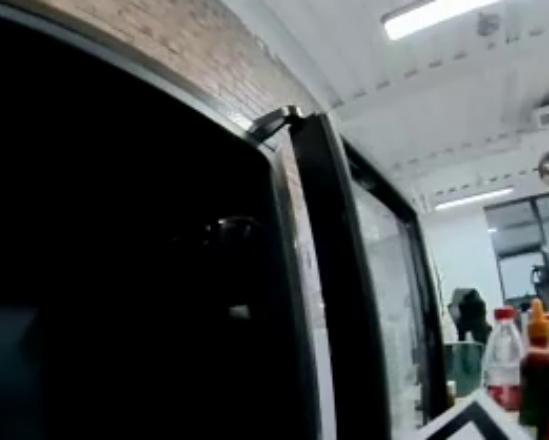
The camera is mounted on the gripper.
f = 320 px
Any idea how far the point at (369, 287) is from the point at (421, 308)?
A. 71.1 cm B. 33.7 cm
B. 33.7 cm
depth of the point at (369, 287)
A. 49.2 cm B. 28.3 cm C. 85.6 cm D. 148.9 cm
B. 28.3 cm
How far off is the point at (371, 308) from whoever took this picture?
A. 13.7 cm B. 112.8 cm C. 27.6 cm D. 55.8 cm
C. 27.6 cm
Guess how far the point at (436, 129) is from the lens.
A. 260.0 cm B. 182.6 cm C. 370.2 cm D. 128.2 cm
C. 370.2 cm
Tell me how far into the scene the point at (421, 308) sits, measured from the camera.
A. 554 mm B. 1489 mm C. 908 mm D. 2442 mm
A. 554 mm
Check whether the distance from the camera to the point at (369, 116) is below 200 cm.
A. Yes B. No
B. No
